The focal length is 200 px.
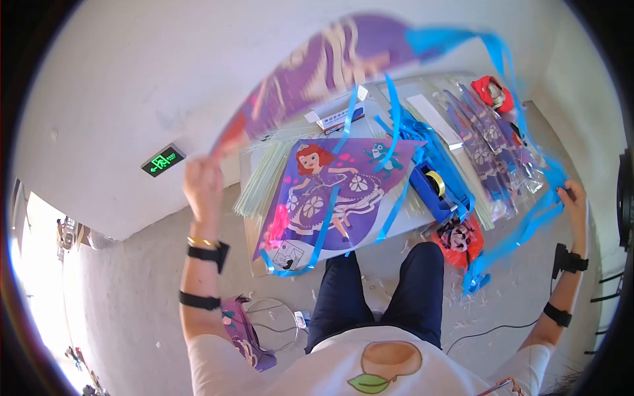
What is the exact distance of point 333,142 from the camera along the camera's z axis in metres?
0.863

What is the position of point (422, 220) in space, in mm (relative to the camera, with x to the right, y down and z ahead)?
(351, 71, 661)

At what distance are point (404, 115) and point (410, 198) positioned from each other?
436 mm

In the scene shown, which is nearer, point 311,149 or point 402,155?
point 402,155

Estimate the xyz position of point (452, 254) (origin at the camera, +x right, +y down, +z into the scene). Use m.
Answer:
(0.699, 0.297, 0.921)

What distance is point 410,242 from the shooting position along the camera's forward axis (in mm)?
1077

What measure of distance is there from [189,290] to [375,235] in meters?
0.575

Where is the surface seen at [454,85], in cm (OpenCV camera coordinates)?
(72.3, -63.4, 82.1)

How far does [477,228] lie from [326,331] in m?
0.927

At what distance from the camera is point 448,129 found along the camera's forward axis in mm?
765

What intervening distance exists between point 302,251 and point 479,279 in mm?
1107

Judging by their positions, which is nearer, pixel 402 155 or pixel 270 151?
pixel 402 155

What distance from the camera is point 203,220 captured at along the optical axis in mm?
343

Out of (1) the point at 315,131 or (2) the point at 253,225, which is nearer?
(2) the point at 253,225

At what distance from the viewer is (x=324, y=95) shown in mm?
256

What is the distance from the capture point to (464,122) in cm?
73.7

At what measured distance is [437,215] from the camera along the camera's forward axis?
624 mm

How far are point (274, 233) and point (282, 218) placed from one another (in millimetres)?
69

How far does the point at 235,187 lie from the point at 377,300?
1.242 meters

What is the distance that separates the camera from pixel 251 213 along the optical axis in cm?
80.1

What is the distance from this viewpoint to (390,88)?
0.500m
